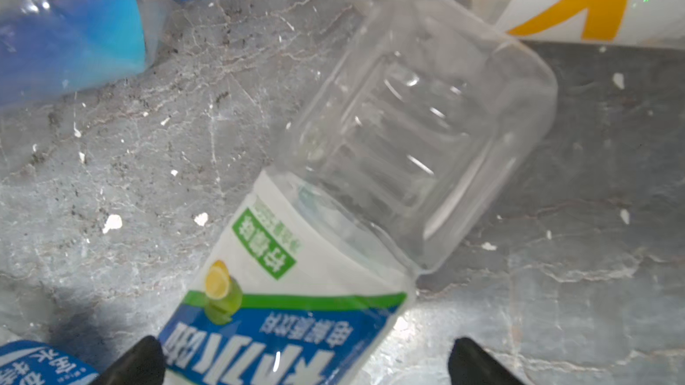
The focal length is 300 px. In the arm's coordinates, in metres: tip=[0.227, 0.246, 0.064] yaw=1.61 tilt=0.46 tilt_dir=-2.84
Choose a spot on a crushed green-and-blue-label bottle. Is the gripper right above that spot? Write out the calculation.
Crushed green-and-blue-label bottle: at (315, 281)
Going straight down, the gripper lands at: (313, 349)
Offset right in the picture: about 0.001 m
Offset up in the picture: about 0.023 m
Picture right, in the arm's axes = (cos(yaw), sin(yaw)) = (cos(1.61), sin(1.61)) = (-0.039, 0.999)
Picture up, in the arm's axes = (-sin(yaw), cos(yaw)) = (-0.999, -0.039)
Move = offset right * picture right + offset up * picture up = 0.001 * (-0.039, 0.999) + 0.023 * (-0.999, -0.039) = (-0.023, 0.000) m
Goal = tip + move = (0.227, 0.246) + (-0.023, 0.000) = (0.204, 0.246) m
Distance to move = sqrt((-0.023)^2 + 0.000^2) = 0.023 m
Lined up (within 0.02 m)? 0.023 >= 0.02, so no
